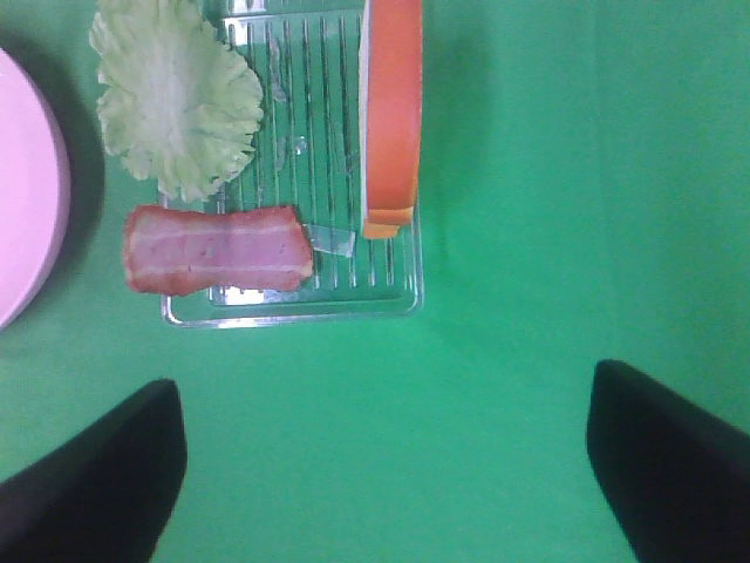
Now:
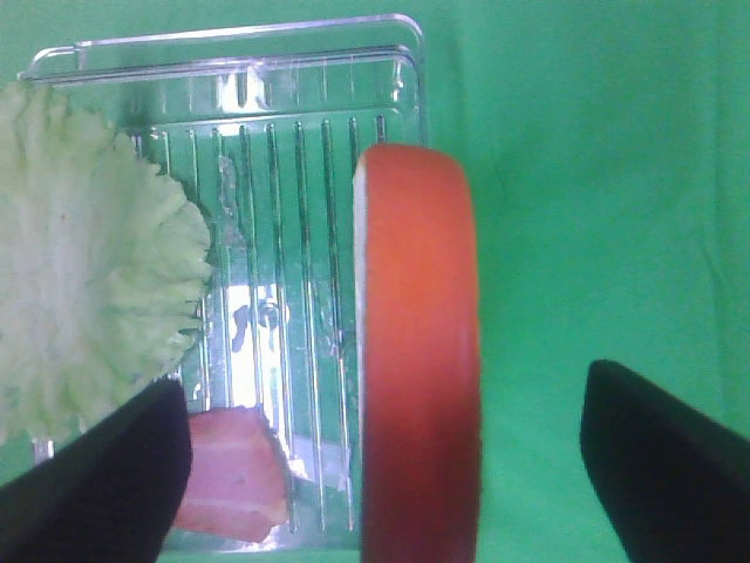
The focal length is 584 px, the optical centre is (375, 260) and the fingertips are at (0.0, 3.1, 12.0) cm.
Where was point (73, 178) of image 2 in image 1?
[179, 41]
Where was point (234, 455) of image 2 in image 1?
[277, 235]
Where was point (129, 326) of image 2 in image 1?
[210, 143]
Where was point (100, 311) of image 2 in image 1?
[192, 130]
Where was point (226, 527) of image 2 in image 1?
[271, 282]
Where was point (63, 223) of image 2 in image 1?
[174, 66]
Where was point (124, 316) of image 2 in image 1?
[207, 136]
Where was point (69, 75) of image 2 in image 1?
out of view
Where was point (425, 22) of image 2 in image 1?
out of view
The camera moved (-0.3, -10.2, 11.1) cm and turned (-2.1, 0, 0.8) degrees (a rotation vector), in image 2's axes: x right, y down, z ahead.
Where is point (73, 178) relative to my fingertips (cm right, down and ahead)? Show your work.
Same point in image 1: (179, 41)
Lens distortion: small
Corrected for the turn = (179, 41) rotated by (2.1, 0, -0.8) degrees = (173, 19)
Shift in y = 19 - 178 = -159 px
Pixels from centre = 19 - 260 = -241 px
Depth = (focal length · move down - pixels from centre · move ahead) / shift = (584 · (-10.2) - (-241) · 11.1) / (-159) = (-5956.8 - (-2675.1)) / (-159) = -3281.7 / (-159) = 20.6 cm
Right of the camera ≈ -10.5 cm
Down from the camera ≈ -2.8 cm
Offset = (right, down, depth) - fingertips = (-10.5, -2.8, 20.6) - (0.0, 3.1, 12.0) = (-10.5, -5.9, 8.6) cm
Would closing now pinch that exact spot? no
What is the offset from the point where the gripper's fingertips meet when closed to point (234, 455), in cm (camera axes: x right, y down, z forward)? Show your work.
Same point in image 1: (277, 235)
Lens distortion: small
Corrected for the turn = (277, 235) rotated by (2.1, 0, -0.8) degrees = (276, 215)
Shift in y = 215 - 455 = -240 px
Pixels from centre = 215 - 260 = -45 px
Depth = (focal length · move down - pixels from centre · move ahead) / shift = (584 · (-10.2) - (-45) · 11.1) / (-240) = (-5956.8 - (-499.5)) / (-240) = -5457.3 / (-240) = 22.7 cm
Right of the camera ≈ -5.4 cm
Down from the camera ≈ 7.5 cm
Offset = (right, down, depth) - fingertips = (-5.4, 7.5, 22.7) - (0.0, 3.1, 12.0) = (-5.4, 4.4, 10.7) cm
Would closing now pinch that exact spot? no
